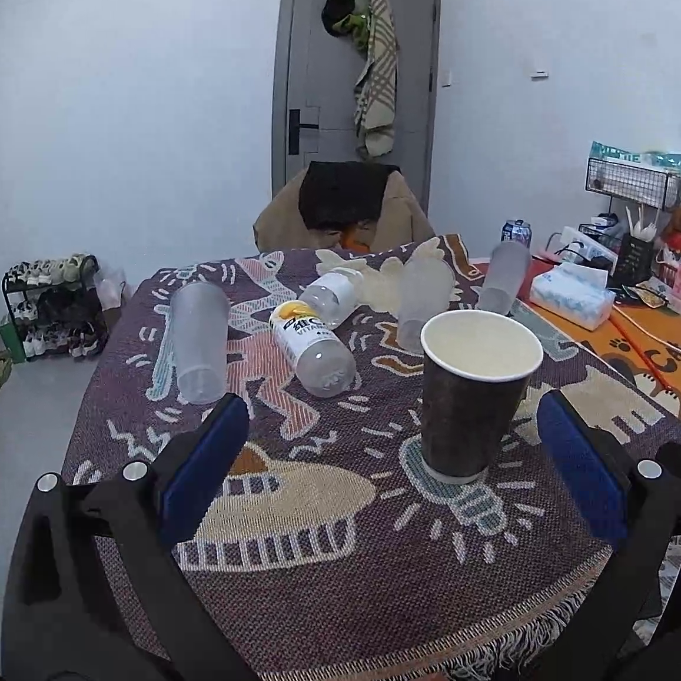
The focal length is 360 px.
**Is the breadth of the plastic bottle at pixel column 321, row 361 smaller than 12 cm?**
yes

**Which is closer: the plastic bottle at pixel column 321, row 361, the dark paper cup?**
dark paper cup

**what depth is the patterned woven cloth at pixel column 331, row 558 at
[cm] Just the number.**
20.9

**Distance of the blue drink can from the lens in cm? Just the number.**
70.8

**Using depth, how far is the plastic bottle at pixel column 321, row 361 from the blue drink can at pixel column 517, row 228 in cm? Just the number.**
52.2

